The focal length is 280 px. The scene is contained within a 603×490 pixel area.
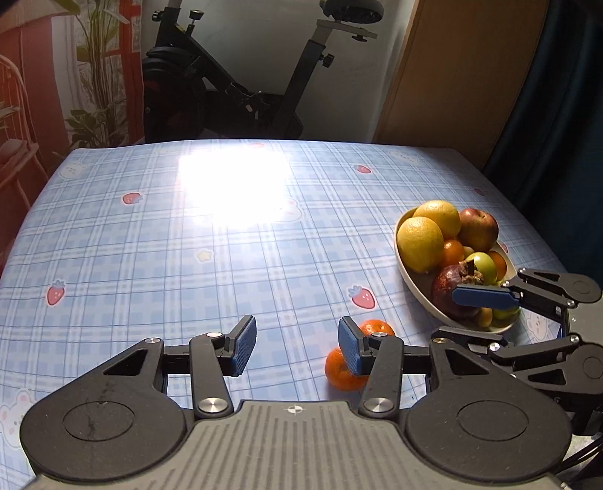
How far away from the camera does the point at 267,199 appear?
13.42 inches

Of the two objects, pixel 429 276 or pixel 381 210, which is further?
pixel 381 210

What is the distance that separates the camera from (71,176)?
1.052 ft

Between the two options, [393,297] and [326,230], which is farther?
[326,230]

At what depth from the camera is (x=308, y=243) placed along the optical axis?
30.2 cm

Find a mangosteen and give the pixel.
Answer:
[450,290]

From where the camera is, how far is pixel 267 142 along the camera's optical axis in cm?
44.7

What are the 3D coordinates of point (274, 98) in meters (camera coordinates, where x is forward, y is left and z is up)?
(0.894, 0.073, 0.558)

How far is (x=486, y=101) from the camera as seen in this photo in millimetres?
484

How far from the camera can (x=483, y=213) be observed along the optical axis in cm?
30.2

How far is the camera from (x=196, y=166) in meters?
0.370

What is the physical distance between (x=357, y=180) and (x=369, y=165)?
0.215ft

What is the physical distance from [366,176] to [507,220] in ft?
0.998

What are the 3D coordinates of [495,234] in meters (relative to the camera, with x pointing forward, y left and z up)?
(0.288, -0.254, 0.025)

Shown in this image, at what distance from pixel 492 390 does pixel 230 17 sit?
1401 mm

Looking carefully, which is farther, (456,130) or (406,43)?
(456,130)

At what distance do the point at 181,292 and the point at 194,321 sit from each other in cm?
3.2

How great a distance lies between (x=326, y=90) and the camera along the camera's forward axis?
1.088 meters
